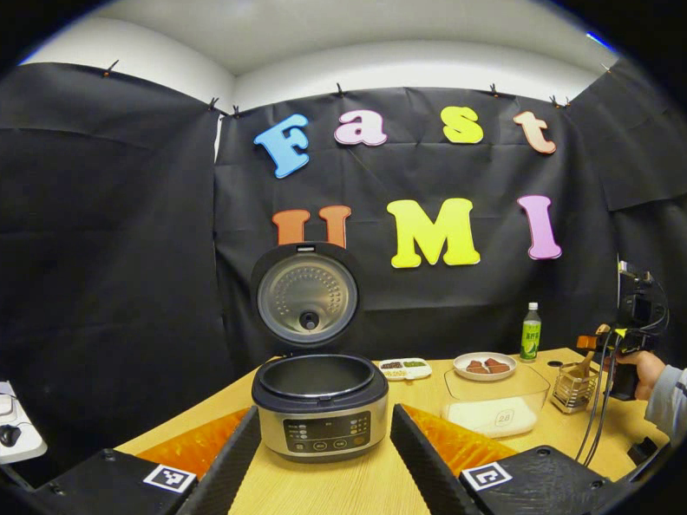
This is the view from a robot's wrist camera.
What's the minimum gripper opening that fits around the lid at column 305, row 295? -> The lid at column 305, row 295: about 189 millimetres.
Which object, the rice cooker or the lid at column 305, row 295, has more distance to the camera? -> The more distant is the lid.
